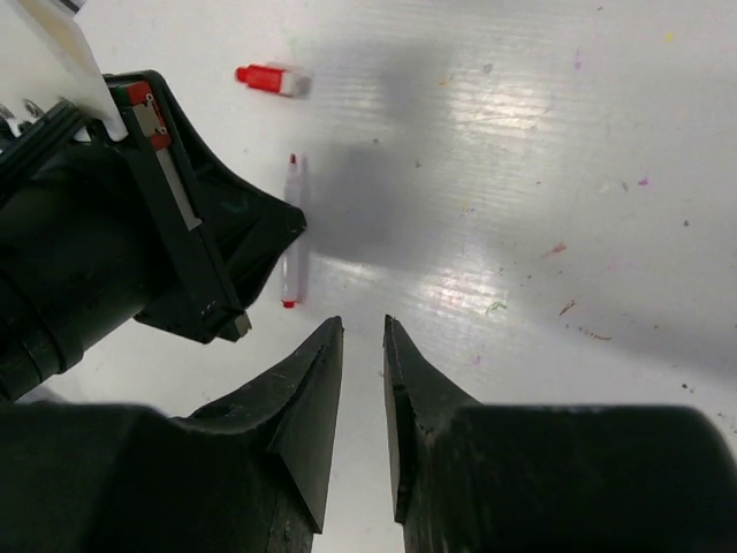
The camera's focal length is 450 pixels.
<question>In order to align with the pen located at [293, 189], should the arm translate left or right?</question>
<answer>left</answer>
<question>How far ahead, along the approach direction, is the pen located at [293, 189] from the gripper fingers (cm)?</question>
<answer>around 12.4 centimeters</answer>
